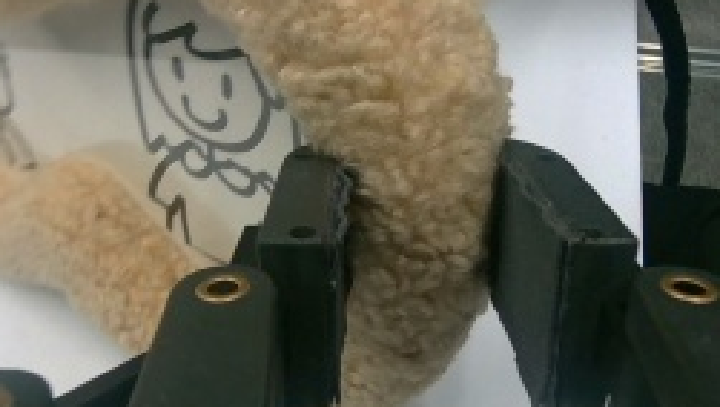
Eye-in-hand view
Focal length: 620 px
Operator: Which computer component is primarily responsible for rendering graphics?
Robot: The graphics processing unit (GPU)
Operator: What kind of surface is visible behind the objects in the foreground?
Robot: There is a white surface with a cartoon figure drawn on it in dark lines.
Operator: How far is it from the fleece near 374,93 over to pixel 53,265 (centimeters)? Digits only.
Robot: 12.0
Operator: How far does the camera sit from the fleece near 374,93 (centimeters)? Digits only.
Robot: 9.3
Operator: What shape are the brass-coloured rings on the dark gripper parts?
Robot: The brass-coloured rings are round, with a hole in the middle.
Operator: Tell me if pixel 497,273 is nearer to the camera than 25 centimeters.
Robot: yes
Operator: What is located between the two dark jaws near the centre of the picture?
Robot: A fuzzy, tan plush limb or similar part
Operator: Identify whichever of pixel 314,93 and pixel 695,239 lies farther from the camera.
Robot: pixel 695,239
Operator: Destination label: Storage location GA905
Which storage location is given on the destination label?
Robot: GA905
